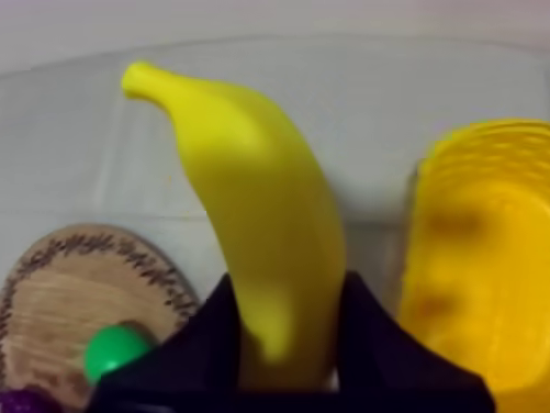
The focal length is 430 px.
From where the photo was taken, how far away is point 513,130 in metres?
0.264

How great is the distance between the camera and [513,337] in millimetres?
309

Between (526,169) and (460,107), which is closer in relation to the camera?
(526,169)

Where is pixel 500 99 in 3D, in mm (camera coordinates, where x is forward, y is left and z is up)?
(366, -218, 106)

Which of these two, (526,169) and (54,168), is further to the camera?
(54,168)

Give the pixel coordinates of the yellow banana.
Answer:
(254, 198)

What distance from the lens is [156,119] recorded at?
44.1cm

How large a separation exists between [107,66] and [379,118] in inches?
13.17

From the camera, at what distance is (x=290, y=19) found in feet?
1.360

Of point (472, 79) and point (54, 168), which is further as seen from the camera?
point (54, 168)

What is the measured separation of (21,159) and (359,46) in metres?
0.432

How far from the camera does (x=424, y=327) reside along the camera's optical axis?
33.1cm

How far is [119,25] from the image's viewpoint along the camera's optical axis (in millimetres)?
446

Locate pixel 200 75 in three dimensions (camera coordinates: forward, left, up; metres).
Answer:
(0.443, 0.082, 0.142)

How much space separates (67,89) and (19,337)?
310 millimetres

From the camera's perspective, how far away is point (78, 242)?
416 millimetres

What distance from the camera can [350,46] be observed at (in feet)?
1.357

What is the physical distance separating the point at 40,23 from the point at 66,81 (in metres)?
0.087
